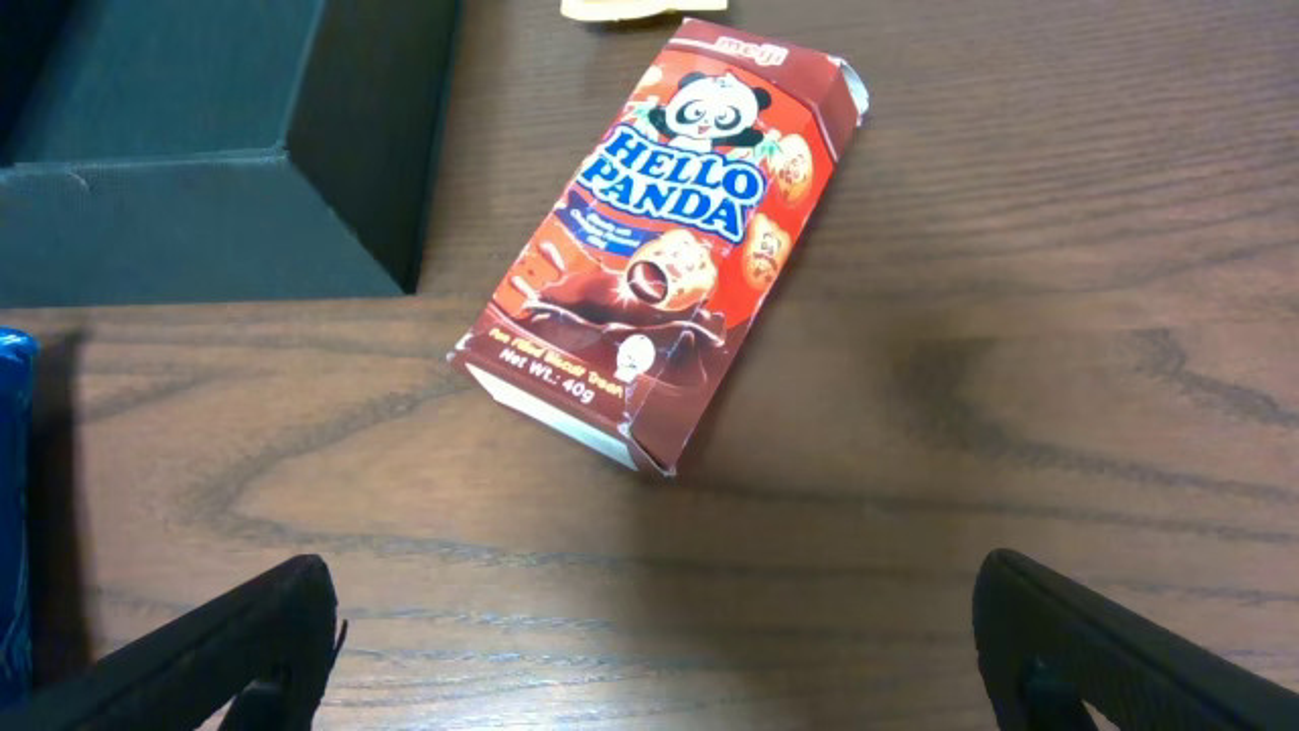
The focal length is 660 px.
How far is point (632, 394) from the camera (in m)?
0.171
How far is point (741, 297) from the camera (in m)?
0.190
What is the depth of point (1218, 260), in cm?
21.8
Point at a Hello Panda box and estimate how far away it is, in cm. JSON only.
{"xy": [601, 342], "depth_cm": 17.8}
